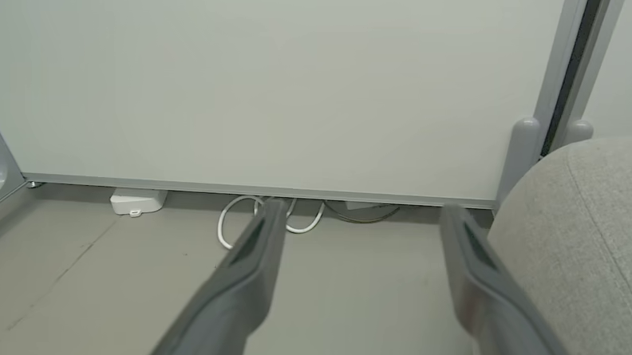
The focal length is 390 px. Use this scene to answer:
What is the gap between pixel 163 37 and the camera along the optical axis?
2.027ft

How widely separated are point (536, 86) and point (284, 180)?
1.452ft

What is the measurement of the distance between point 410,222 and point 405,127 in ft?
0.718

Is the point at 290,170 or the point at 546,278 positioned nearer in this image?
the point at 546,278

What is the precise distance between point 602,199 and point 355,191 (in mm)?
476

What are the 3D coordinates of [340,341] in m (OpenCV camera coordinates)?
(0.033, 0.235, 0.546)

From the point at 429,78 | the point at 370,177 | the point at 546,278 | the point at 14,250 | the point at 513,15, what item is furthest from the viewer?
the point at 14,250

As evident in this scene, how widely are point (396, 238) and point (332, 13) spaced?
0.399 m

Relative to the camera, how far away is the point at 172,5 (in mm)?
588

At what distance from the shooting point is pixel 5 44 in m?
0.677

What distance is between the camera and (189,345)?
67 millimetres

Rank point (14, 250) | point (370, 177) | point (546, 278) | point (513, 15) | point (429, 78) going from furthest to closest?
point (14, 250) > point (370, 177) > point (429, 78) > point (513, 15) > point (546, 278)

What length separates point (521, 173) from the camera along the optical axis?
24.26 inches

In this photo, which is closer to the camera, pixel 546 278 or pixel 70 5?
pixel 546 278

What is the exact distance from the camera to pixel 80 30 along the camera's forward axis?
638 millimetres

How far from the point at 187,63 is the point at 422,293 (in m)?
0.513

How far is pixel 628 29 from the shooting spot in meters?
0.473

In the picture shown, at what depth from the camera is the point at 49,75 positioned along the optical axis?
0.695 meters

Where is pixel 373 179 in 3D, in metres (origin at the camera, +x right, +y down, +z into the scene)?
(0.099, 0.003, 0.683)

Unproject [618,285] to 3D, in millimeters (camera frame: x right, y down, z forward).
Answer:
(165, 59, 190)

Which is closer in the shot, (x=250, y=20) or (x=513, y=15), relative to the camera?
(x=513, y=15)

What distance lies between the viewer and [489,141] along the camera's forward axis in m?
0.603

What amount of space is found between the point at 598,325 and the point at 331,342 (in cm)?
41.2
